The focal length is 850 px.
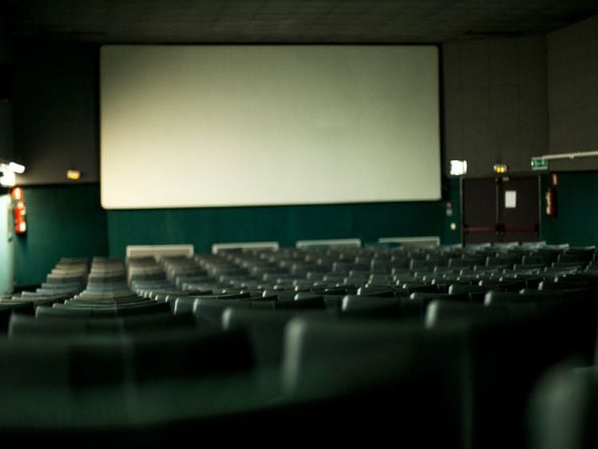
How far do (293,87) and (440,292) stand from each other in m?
19.0

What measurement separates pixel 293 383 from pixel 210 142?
23.4m

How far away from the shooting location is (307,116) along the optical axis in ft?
81.8

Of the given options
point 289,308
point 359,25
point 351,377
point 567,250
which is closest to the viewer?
point 351,377

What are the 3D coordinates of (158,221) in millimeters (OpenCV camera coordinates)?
(-4013, -85, 24174)

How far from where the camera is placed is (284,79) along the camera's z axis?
81.2ft

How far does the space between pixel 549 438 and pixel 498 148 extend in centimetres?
2483

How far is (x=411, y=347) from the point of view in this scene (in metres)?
1.32

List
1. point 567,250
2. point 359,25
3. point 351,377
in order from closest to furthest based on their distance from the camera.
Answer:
point 351,377
point 567,250
point 359,25

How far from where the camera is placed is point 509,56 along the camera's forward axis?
25074 mm

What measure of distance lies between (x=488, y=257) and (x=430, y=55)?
489 inches

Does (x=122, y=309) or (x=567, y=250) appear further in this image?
(x=567, y=250)

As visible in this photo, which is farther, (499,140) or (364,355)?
(499,140)

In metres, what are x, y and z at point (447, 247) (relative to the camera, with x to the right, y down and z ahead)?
(3.81, 0.59, 21.70)

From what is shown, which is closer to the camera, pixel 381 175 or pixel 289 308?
pixel 289 308

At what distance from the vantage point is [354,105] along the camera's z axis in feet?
82.3

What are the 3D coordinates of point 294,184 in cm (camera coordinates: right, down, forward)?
(-15, -117, 2489)

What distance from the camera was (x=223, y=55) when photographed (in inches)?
958

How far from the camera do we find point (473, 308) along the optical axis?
3.15 meters

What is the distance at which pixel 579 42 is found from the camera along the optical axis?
22808 mm

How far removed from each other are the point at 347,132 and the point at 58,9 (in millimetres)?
9140

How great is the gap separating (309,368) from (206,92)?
2348 cm

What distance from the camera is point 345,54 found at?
2505 cm
